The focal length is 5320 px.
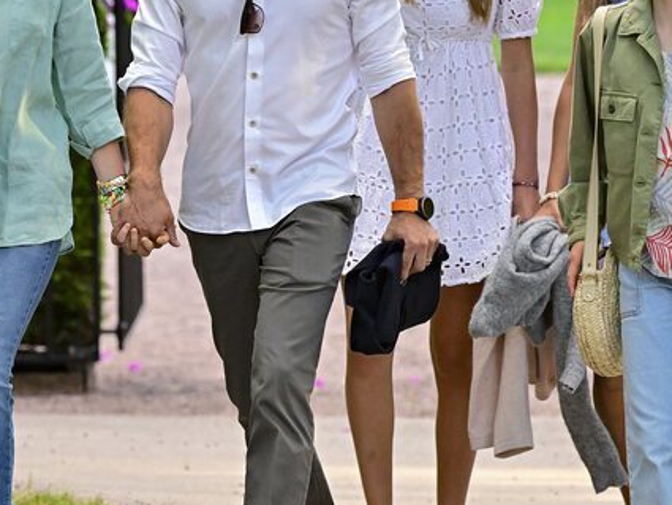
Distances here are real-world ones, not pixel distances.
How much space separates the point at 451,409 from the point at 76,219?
5743mm

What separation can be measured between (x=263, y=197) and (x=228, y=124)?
17cm

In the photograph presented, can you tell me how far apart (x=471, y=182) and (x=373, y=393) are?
28.8 inches

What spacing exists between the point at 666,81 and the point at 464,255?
1.79 metres

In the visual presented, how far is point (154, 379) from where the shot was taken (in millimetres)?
19582

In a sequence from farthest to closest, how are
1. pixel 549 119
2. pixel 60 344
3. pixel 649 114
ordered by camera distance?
pixel 549 119 > pixel 60 344 > pixel 649 114

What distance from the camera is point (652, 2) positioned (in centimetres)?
1104

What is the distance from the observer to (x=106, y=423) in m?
17.4

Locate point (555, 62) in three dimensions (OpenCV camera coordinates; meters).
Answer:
(1.66, -1.44, 40.27)

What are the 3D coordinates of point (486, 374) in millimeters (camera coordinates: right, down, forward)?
(353, 286, 12499)

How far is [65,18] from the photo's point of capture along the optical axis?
448 inches

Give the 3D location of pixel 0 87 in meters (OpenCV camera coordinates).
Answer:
(-0.70, -0.34, 11.09)

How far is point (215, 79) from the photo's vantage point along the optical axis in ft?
37.0

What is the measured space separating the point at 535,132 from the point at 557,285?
935 millimetres

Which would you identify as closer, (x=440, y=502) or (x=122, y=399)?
(x=440, y=502)

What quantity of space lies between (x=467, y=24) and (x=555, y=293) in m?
0.72

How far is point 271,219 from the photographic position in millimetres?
11181

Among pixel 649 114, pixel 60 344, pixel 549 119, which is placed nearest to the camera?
pixel 649 114

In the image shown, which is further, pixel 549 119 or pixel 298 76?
pixel 549 119

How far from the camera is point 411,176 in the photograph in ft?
38.2

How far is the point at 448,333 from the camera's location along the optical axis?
12.7 meters

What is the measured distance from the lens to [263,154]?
36.8 ft

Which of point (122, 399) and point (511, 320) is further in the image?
point (122, 399)
